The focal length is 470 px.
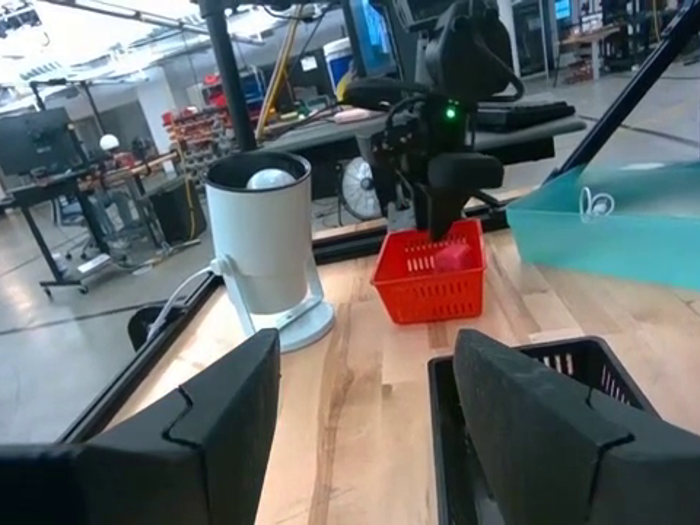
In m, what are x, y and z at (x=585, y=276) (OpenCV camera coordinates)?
(0.243, 0.014, 0.502)

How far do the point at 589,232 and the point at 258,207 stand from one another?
1.067ft

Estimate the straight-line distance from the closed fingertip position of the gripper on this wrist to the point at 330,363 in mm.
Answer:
363

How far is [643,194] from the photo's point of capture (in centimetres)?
59.7

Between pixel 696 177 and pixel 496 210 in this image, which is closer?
pixel 696 177

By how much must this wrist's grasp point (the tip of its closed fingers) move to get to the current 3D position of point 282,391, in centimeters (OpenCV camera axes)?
(-6.8, 10.0, 32.6)

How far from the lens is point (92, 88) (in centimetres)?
408.8

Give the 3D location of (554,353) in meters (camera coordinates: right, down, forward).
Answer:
(0.134, 0.060, 0.318)

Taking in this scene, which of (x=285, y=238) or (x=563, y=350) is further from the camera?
(x=285, y=238)

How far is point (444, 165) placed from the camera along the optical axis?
1.382 ft

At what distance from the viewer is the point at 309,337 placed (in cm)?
50.5

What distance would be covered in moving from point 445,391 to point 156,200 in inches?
146.68

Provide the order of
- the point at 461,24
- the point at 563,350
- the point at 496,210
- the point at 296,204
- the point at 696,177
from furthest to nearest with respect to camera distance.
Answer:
the point at 496,210
the point at 696,177
the point at 296,204
the point at 461,24
the point at 563,350

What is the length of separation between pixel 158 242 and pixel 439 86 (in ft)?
12.312

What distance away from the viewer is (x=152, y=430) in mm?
60

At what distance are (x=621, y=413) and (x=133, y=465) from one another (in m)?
0.064

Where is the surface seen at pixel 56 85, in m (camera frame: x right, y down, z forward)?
(-2.591, -1.563, 4.034)

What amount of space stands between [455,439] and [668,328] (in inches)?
8.55

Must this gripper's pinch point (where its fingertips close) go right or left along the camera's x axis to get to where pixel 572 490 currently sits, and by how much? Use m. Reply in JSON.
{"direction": "right", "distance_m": 0.026}

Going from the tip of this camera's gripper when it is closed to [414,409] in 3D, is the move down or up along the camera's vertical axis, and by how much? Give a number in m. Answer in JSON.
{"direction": "down", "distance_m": 0.095}

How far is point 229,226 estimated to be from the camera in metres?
0.448

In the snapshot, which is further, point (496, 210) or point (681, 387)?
point (496, 210)

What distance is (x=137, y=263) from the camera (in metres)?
3.900

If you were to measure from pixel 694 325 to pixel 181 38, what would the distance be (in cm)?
465.2

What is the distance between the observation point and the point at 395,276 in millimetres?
554

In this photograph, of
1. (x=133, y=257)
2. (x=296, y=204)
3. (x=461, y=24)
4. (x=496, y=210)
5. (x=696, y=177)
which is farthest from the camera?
(x=133, y=257)

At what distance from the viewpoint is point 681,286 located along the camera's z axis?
1.432 ft
